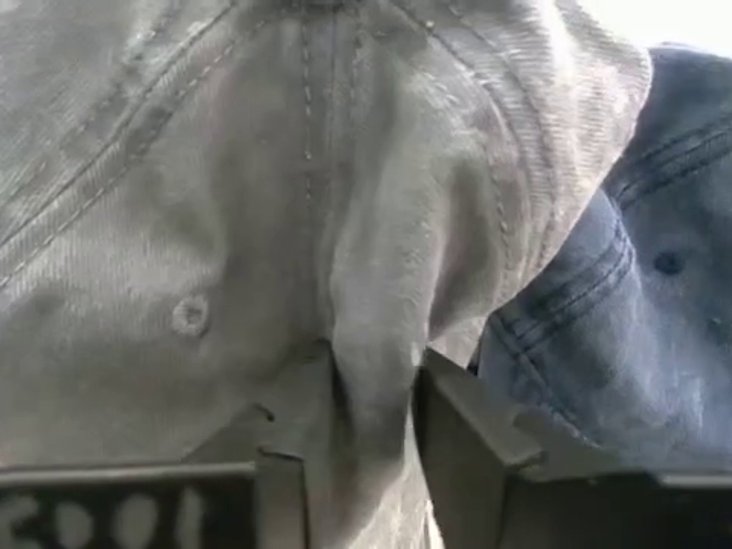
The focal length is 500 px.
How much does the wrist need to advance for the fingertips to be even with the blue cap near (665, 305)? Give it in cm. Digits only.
7.2

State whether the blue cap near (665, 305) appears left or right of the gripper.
right

